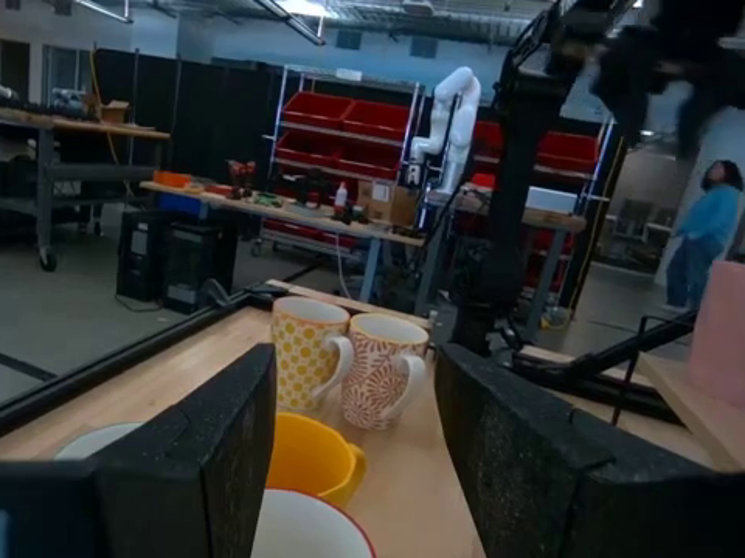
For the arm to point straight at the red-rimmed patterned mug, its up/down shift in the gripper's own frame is 213mm down.
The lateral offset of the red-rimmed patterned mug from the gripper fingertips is 57mm to the right.
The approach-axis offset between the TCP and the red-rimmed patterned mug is 357mm.
